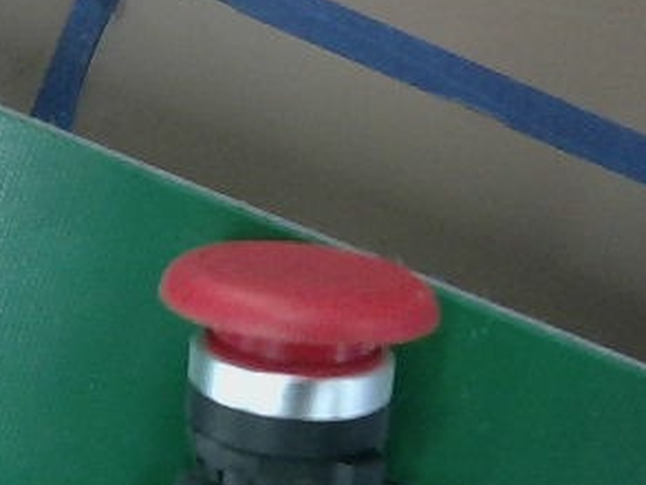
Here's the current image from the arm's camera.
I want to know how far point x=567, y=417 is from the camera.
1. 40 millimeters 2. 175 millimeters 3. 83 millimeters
2
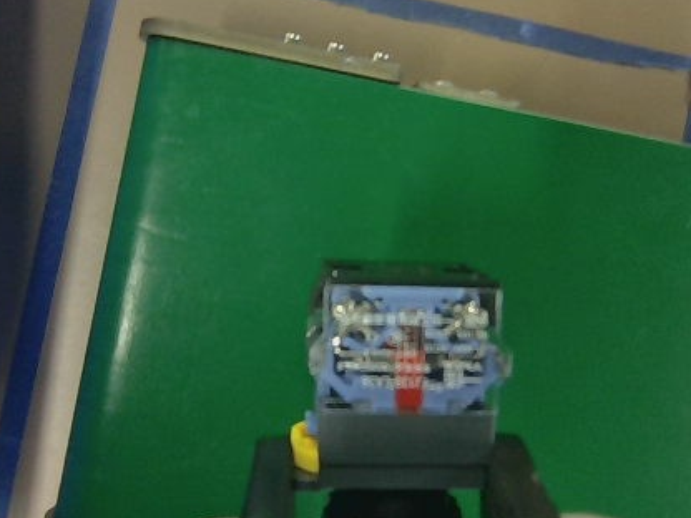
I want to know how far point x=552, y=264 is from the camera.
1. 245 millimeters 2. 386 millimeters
1
